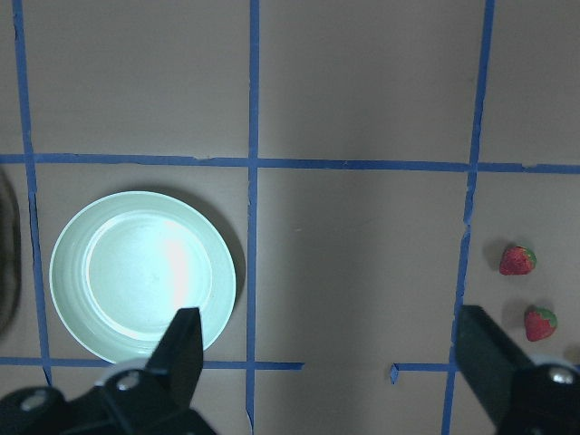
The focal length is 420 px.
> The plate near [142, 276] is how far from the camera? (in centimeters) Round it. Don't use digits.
forty-seven centimetres
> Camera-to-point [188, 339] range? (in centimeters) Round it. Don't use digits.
thirteen centimetres
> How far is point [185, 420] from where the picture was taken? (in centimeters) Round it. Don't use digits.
eight centimetres
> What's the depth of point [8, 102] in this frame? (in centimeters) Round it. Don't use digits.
forty-four centimetres
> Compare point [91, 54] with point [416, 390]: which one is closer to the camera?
point [91, 54]
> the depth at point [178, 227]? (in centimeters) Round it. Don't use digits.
forty-six centimetres
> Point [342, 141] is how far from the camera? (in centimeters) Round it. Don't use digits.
forty-five centimetres
